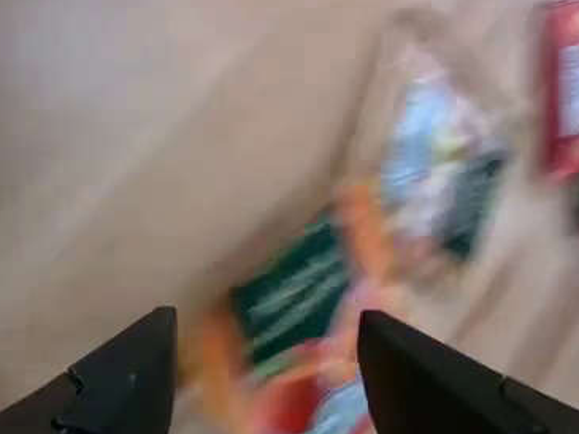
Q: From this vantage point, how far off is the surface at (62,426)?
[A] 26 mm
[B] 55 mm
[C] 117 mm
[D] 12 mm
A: B
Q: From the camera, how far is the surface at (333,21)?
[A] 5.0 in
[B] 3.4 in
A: A
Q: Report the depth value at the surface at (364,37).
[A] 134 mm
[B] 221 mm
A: A
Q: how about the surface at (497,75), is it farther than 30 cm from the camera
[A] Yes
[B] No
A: B
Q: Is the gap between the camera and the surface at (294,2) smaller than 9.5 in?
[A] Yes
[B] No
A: A
